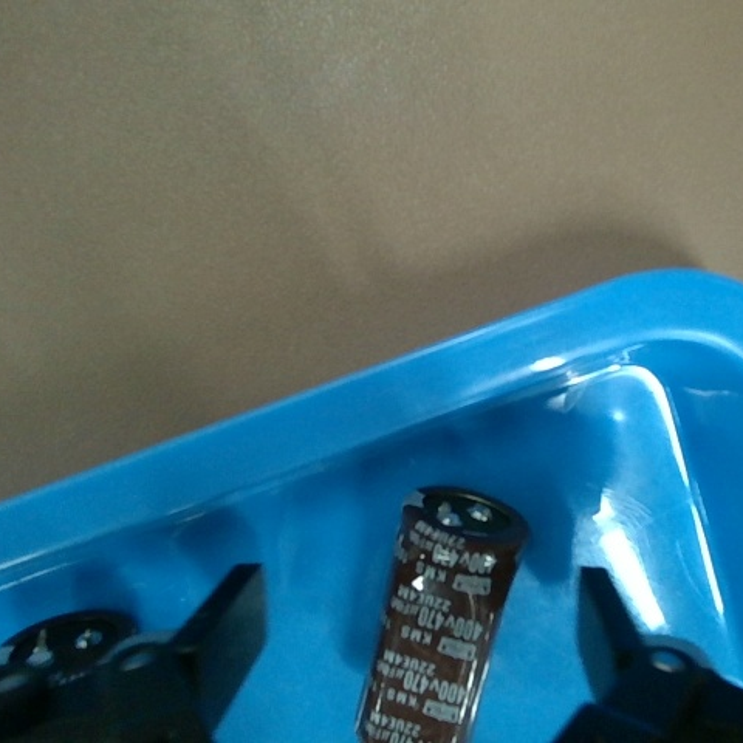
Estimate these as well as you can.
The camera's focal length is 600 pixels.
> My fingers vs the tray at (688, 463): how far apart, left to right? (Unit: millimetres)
69 right
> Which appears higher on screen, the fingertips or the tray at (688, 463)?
the tray at (688, 463)
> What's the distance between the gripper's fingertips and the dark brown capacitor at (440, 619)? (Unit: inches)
1.6
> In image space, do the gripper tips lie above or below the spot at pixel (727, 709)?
above
